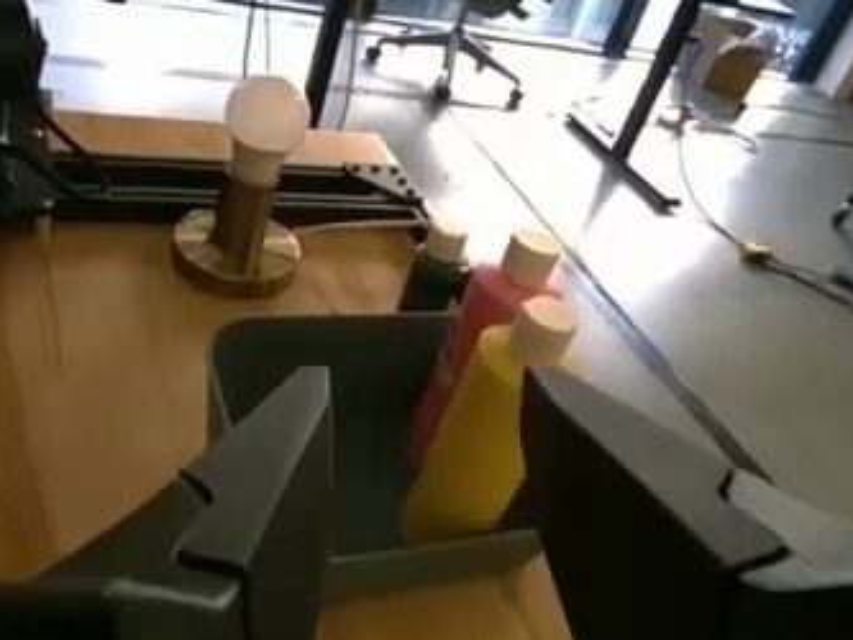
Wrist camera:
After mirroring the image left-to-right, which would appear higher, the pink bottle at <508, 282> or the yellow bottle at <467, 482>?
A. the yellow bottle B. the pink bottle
B. the pink bottle
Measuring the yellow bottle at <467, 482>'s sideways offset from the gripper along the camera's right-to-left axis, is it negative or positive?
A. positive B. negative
B. negative
